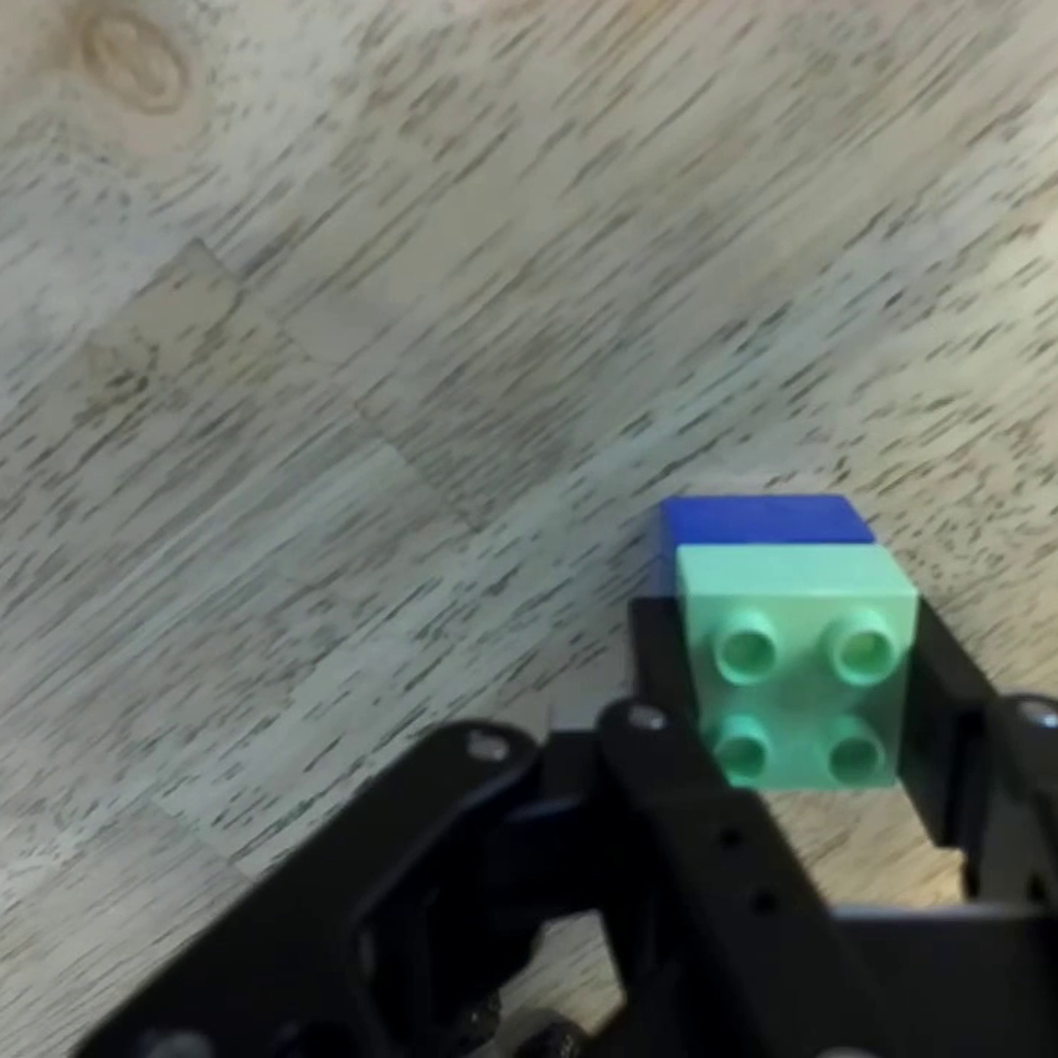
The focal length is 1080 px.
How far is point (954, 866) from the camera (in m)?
0.213
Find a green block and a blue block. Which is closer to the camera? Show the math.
Green block: at (797, 660), depth ≈ 14.9 cm
Blue block: at (767, 520), depth ≈ 16.9 cm
Compare the depths: 14.9 < 16.9
Closer to the camera: green block
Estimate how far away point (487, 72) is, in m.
0.152
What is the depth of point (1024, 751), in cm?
11.8
